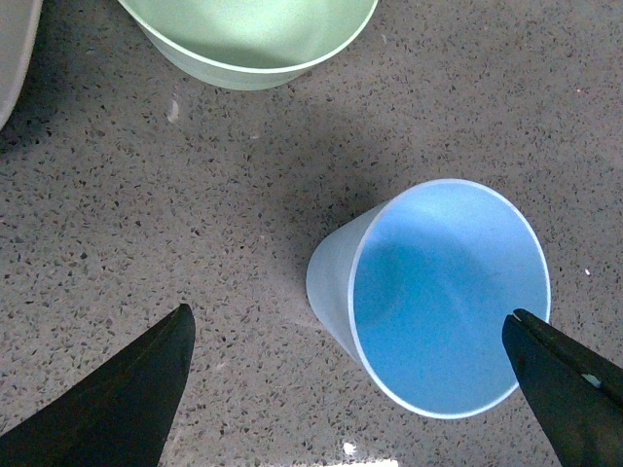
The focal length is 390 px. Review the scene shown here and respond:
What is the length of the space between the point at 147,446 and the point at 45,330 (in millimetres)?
111

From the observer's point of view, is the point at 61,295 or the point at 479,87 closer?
the point at 61,295

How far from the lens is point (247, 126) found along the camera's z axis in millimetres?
194

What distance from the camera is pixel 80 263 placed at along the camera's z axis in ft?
0.544

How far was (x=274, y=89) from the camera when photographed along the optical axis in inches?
7.87

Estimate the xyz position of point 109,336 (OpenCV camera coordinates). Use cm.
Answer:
(-8.7, 4.2, 16.7)

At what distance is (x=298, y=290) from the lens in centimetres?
19.4

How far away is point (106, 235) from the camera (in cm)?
17.0

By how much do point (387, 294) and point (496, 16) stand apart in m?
0.201

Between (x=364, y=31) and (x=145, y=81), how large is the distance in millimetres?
123

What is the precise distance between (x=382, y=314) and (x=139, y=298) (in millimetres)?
117

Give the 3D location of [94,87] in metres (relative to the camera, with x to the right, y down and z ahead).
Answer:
(-0.097, -0.068, 0.173)

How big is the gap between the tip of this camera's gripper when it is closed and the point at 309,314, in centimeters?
9.5

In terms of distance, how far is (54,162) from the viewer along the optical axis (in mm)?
166

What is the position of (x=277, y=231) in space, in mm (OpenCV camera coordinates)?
(-16, -4, 194)

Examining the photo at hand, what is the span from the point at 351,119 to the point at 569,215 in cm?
16.2

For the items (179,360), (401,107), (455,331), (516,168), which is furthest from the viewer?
(516,168)

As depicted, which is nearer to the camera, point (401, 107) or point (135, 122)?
point (135, 122)

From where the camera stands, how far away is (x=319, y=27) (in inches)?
7.45

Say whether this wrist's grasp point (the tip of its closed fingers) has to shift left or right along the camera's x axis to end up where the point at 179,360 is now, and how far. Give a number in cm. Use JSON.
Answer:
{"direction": "left", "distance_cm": 4.0}

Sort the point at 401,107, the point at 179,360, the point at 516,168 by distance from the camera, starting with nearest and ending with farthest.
the point at 179,360 → the point at 401,107 → the point at 516,168

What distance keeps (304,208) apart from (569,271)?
18.1 cm

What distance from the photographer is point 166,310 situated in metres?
0.175

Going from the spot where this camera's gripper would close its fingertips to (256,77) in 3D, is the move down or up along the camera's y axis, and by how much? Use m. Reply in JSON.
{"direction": "up", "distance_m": 0.087}

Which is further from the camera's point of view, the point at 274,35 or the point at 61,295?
the point at 274,35

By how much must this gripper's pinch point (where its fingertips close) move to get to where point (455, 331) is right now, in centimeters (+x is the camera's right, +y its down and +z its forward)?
(5.0, 1.6, 5.6)

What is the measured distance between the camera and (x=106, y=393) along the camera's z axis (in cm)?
6.8
